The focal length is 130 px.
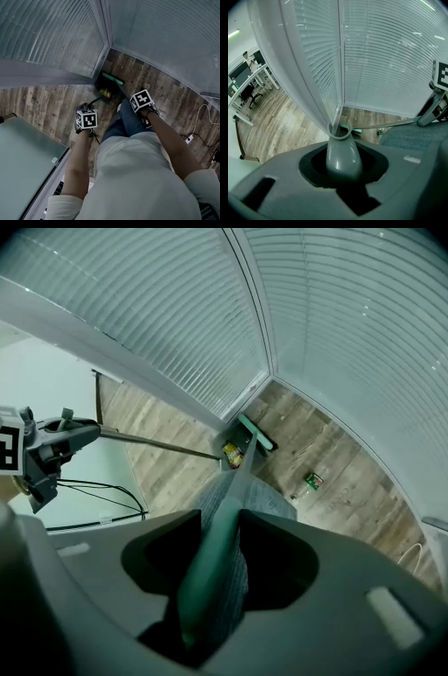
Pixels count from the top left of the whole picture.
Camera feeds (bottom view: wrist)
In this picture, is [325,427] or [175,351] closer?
[175,351]

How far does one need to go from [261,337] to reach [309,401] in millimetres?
400

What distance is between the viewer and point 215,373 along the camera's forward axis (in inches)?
18.75

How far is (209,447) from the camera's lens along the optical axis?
31.94 inches

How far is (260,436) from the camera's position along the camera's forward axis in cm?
66.6

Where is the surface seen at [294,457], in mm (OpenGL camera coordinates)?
(350, -30, -619)

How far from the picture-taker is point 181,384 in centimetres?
40.8

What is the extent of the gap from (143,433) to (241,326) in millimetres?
1123

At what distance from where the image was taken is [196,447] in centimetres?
84.6

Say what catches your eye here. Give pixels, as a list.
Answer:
- green broom handle (213, 564)

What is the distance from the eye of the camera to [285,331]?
0.36 metres

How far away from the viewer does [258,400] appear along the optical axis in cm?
72.7

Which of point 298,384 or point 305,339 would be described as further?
point 298,384

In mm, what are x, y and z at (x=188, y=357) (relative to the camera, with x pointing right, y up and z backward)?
(-110, 296, -355)

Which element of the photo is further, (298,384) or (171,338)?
(298,384)

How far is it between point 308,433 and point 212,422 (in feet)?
1.60

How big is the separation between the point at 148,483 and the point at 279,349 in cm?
125.3

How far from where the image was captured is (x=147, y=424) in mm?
1096
